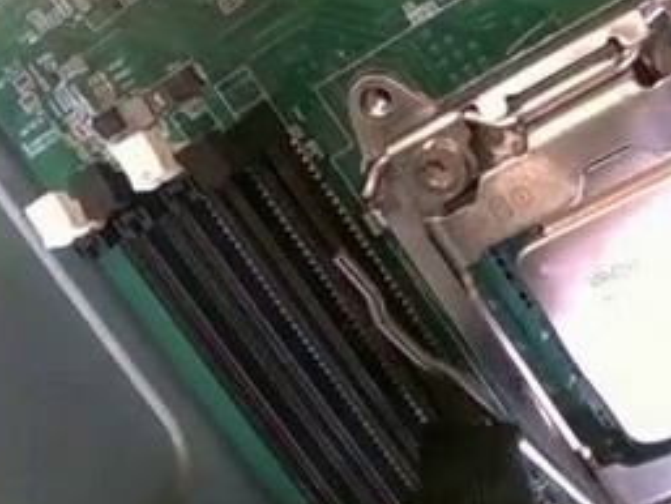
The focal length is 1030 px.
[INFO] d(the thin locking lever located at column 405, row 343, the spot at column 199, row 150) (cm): 4.9
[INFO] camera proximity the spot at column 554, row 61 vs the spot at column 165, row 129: spot at column 554, row 61
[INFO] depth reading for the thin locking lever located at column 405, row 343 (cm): 17.0
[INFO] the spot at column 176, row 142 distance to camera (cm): 15.4
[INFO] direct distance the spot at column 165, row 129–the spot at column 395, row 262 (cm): 4.3
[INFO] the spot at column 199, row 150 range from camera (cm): 14.5
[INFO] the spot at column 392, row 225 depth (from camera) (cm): 15.8
